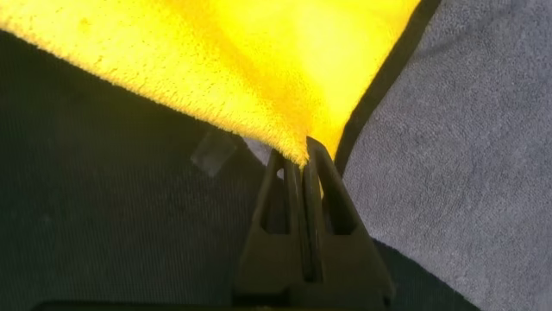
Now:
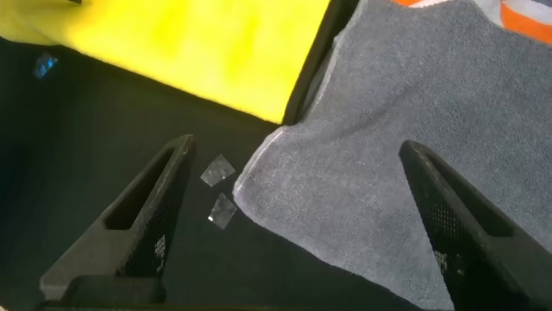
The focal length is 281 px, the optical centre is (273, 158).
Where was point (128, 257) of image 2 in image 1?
on the gripper
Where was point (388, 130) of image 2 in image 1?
[462, 63]
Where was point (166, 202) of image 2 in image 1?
on the gripper
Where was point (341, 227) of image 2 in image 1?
[385, 187]
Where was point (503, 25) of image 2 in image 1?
out of view
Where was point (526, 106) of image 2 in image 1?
out of view
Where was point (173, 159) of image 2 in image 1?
on the gripper
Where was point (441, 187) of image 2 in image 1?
on the gripper
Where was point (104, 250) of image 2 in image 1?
on the gripper
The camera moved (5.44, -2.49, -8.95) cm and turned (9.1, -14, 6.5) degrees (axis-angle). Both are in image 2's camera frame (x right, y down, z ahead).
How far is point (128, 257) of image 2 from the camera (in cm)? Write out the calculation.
Match in image 1: it moves with the camera, so can't triangulate
Depth by eye ≈ 7.0 cm
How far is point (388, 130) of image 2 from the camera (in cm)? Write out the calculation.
Match in image 1: (462, 63)
Lens distortion: small
With the camera's turn undone = (462, 63) rotated by (-9.1, 14, -6.5) degrees = (556, 67)
Disparity in x = 556 - 388 = 168 px
Pixels from centre = 556 - 273 = 283 px
Depth = (focal length · move right - pixels from centre · move ahead) / disparity = (281 · 5.44 - 283 · (-8.95)) / 168 = (1528.64 - (-2532.85)) / 168 = 4061.49 / 168 = 24.2 cm
